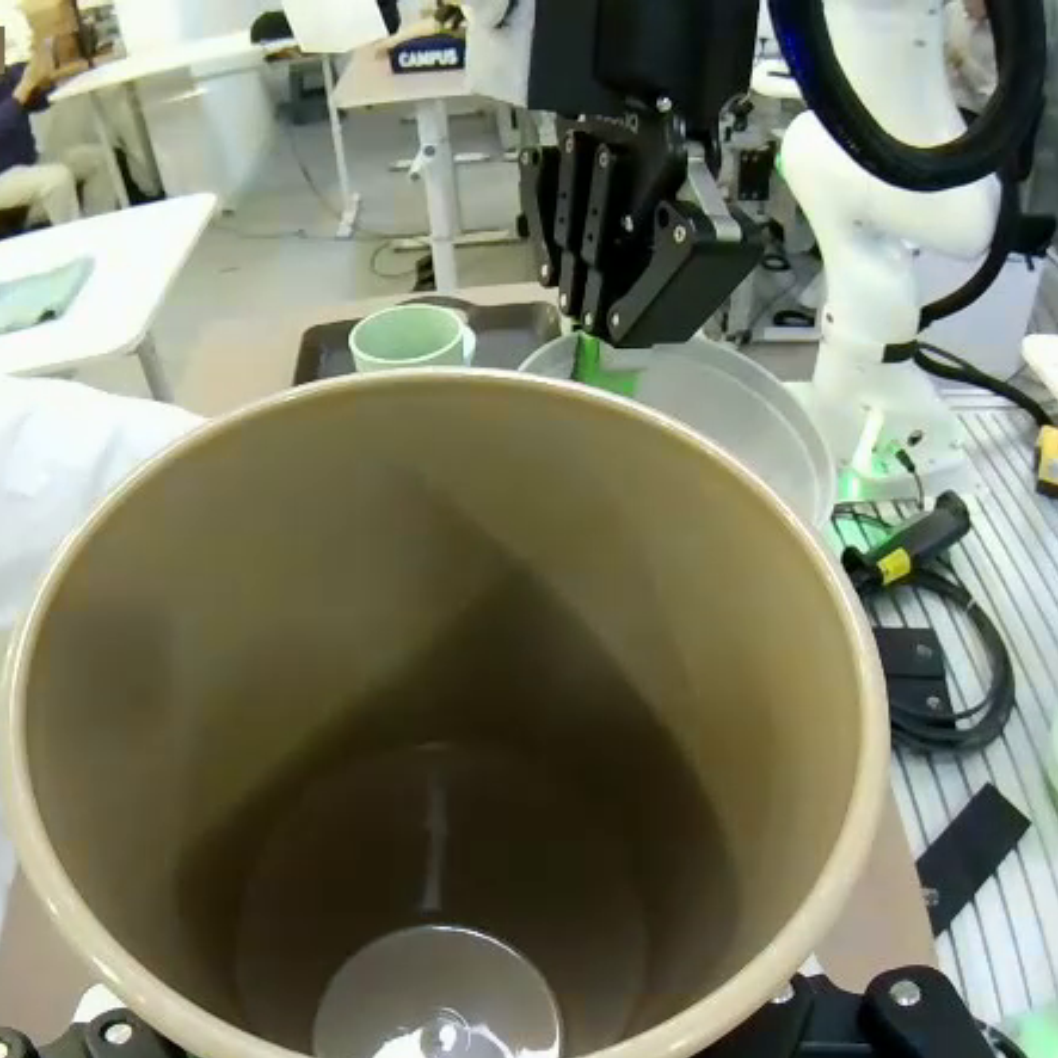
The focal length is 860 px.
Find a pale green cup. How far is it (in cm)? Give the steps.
Location: (402, 335)
Opposite edges: (349, 340), (471, 333)
Apparent size = √((471 - 349)² + (340 - 333)²) = 122 px
True size ≈ 9.2 cm
Depth = focal length · true size / apparent size = 860 · 9.2 / 122 = 64.9 cm
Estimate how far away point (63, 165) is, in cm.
346.8
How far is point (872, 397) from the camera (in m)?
0.862
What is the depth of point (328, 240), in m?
3.566
